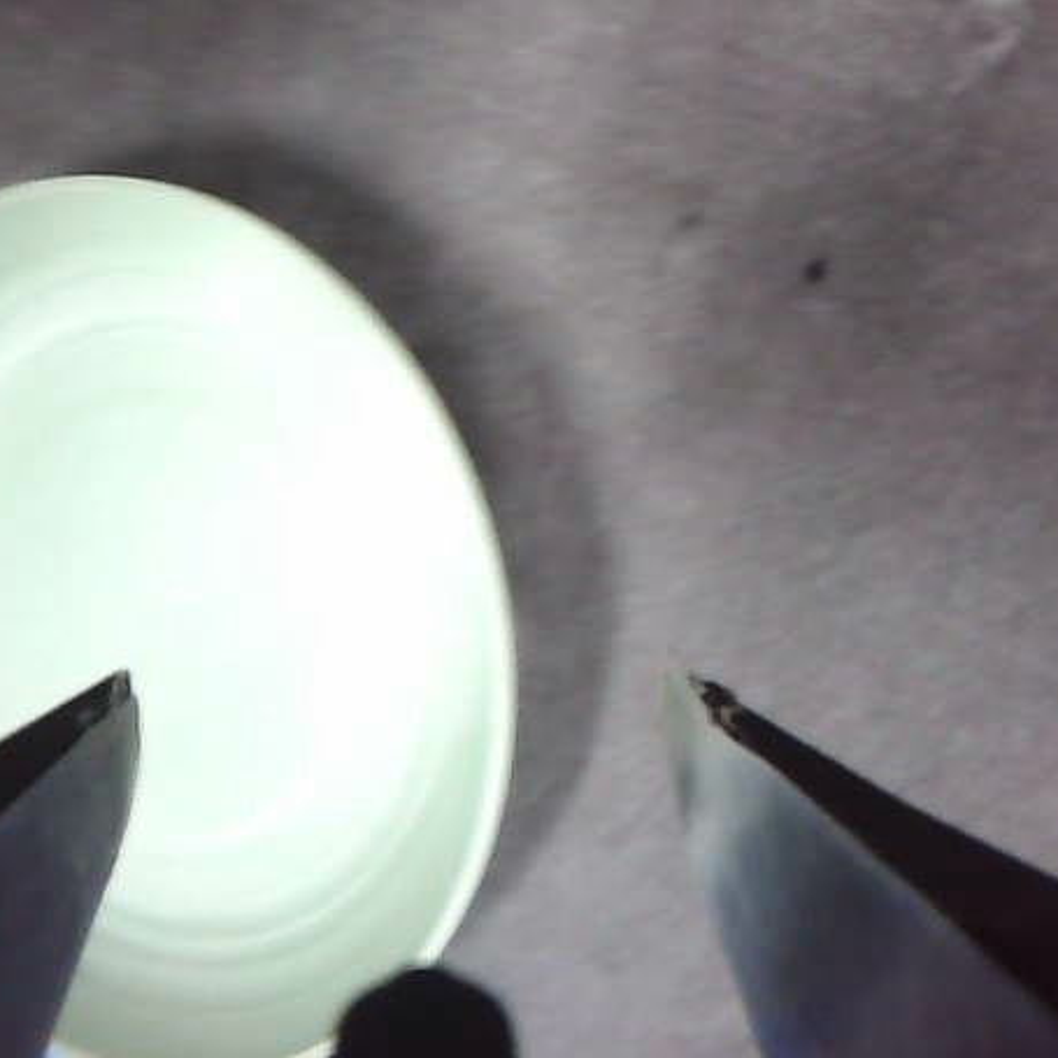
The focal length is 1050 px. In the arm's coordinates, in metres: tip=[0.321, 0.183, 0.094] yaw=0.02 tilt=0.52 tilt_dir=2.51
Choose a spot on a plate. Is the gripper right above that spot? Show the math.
Plate: pixel (101, 431)
Spot straight below the gripper: (577, 601)
Gap right in the image ~ -0.116 m
Gap up in the image ~ 0.032 m
Image right, in the arm's axes = (cos(yaw), sin(yaw)) = (cos(0.02), sin(0.02)) = (1.000, 0.020)
Image up, in the arm's axes = (-sin(yaw), cos(yaw)) = (-0.020, 1.000)
Move = gap right * image right + gap up * image up = -0.116 * (1.000, 0.020) + 0.032 * (-0.020, 1.000) = (-0.117, 0.030) m
Goal = tip + move = (0.321, 0.183) + (-0.117, 0.030) = (0.204, 0.213) m
Distance to move = sqrt((-0.117)**2 + 0.030**2) = 0.121 m
Lined up (within 0.02 m)? 0.121 >= 0.02, so no
